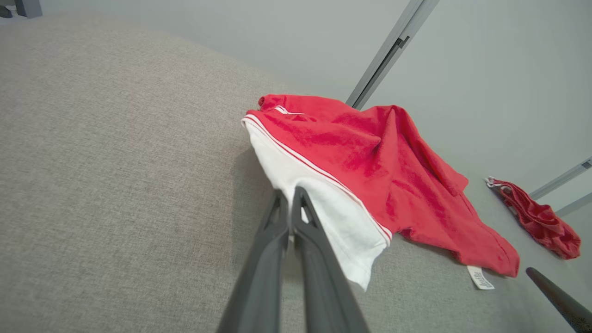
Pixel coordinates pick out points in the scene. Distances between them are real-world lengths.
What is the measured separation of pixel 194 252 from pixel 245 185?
71mm

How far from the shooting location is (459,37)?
634mm

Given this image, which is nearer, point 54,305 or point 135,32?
point 54,305

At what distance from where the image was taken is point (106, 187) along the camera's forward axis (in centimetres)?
16.7

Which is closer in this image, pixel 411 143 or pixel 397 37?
pixel 411 143

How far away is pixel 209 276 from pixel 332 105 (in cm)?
24.3

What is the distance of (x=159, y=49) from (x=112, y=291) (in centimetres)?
32.1

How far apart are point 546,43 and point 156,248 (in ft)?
3.377

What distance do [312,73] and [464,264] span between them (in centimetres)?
61.4

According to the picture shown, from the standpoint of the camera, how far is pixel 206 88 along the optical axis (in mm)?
296

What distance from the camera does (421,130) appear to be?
0.851 m

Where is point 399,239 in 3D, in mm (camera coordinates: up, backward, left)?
(-85, -249, -113)

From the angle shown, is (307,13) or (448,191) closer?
(448,191)

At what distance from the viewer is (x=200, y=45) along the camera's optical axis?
1.293ft

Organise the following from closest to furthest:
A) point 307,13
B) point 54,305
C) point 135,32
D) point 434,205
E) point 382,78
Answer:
point 54,305
point 434,205
point 135,32
point 307,13
point 382,78

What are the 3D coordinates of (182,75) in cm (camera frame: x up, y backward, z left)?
(11.2, -29.8, 14.8)

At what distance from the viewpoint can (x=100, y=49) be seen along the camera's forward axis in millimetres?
276

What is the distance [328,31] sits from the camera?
63.1cm

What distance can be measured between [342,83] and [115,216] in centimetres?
70.2

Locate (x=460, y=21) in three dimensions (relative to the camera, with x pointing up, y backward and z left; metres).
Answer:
(0.384, -0.607, -0.451)

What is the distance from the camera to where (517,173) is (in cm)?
97.3

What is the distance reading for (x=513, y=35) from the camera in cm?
61.8

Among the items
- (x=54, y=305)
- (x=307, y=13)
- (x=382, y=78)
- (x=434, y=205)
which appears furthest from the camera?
(x=382, y=78)
